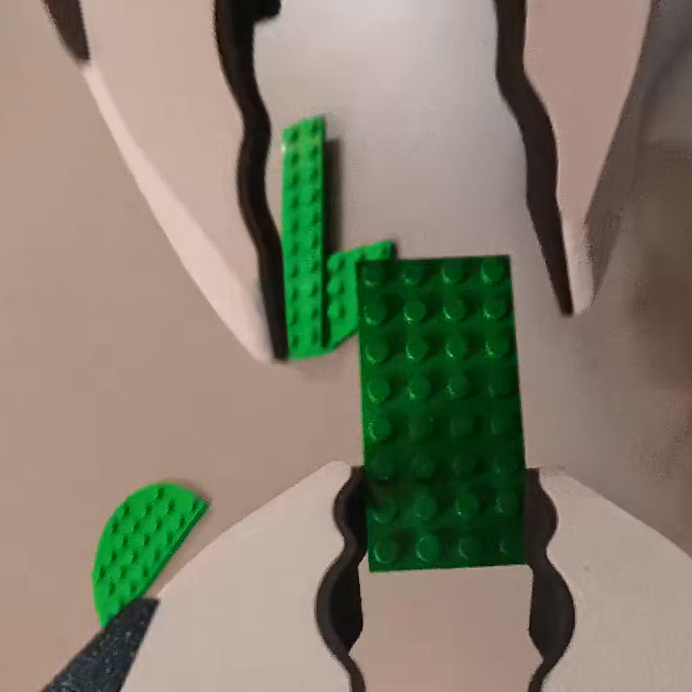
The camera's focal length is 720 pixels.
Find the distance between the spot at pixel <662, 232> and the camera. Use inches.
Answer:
7.7 in or so.
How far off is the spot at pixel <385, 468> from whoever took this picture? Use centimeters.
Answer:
The camera is 13.7 cm from the spot at pixel <385, 468>.
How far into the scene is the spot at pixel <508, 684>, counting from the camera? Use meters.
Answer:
Depth: 0.176 m.
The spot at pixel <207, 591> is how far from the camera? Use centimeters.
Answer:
9.2 cm, roughly.
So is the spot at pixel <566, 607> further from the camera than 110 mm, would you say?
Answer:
no
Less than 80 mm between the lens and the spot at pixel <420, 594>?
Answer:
no
